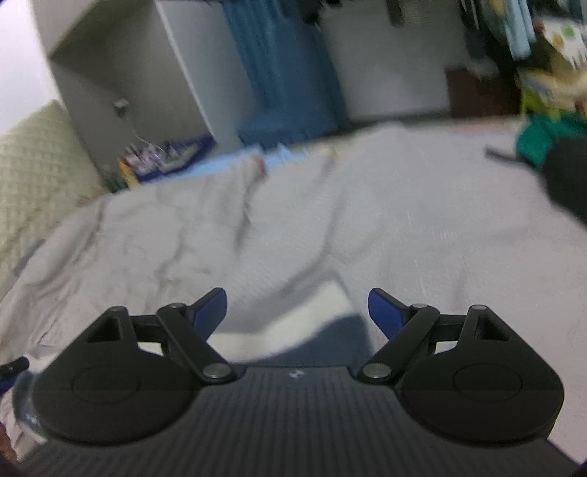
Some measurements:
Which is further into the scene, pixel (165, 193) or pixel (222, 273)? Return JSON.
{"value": "pixel (165, 193)"}
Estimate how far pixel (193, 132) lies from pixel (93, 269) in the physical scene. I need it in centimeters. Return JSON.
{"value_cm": 101.9}
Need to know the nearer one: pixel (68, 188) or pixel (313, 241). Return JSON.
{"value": "pixel (313, 241)"}
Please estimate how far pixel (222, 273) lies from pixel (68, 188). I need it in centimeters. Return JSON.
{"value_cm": 105.1}
